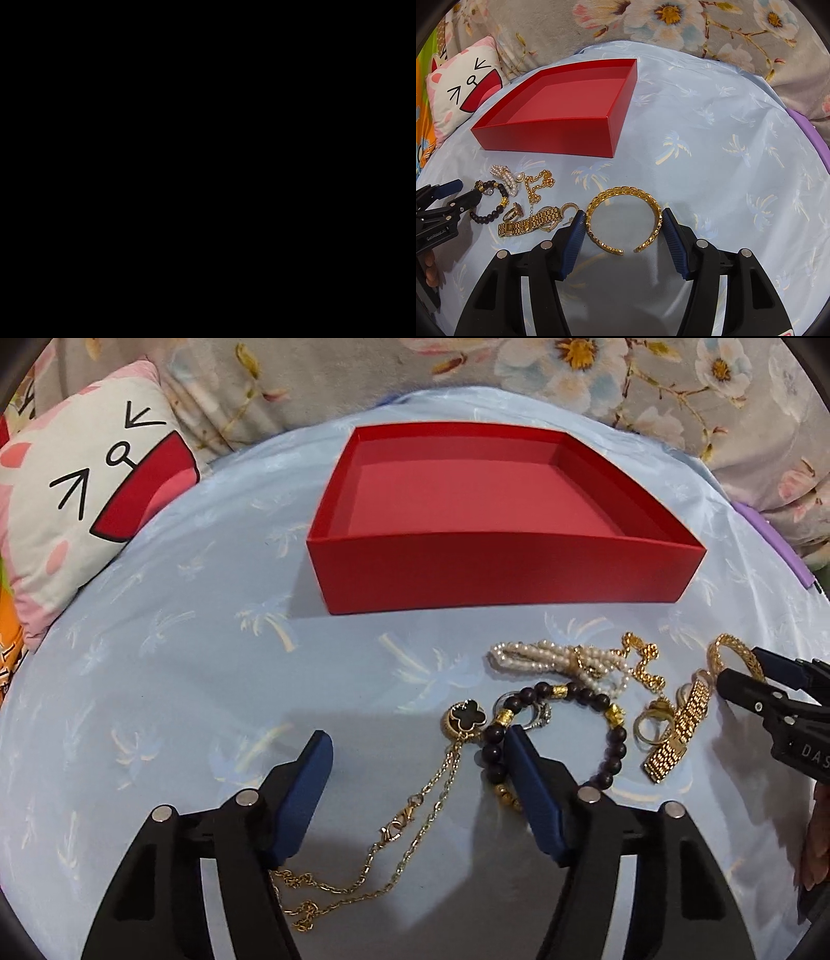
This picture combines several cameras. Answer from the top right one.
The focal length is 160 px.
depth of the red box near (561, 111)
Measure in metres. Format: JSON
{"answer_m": 0.236}
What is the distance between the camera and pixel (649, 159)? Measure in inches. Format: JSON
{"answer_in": 6.4}
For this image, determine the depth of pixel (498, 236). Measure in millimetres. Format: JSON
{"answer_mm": 110}
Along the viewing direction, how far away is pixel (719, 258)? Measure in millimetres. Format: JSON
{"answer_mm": 61}
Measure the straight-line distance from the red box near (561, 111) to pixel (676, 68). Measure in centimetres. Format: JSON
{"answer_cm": 25.4}
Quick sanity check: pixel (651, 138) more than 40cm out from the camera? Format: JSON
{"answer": false}
